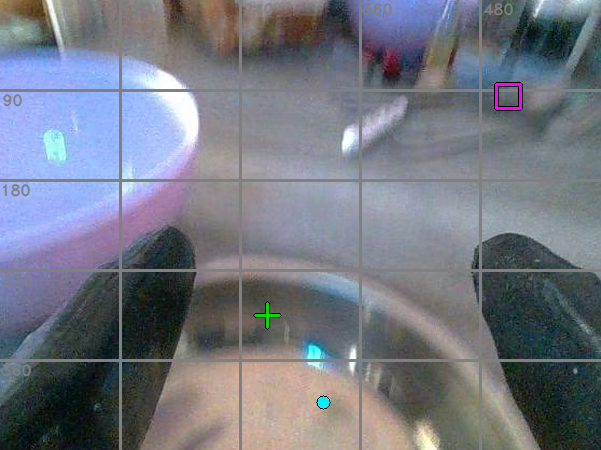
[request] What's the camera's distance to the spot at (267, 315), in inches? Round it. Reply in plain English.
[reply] I'd estimate 6 in.
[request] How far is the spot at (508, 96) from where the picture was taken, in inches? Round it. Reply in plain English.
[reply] The camera is 13 in from the spot at (508, 96).
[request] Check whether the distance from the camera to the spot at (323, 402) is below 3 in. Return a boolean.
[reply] False
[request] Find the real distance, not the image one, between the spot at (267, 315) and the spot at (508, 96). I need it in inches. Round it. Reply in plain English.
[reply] The distance is about 11 in.
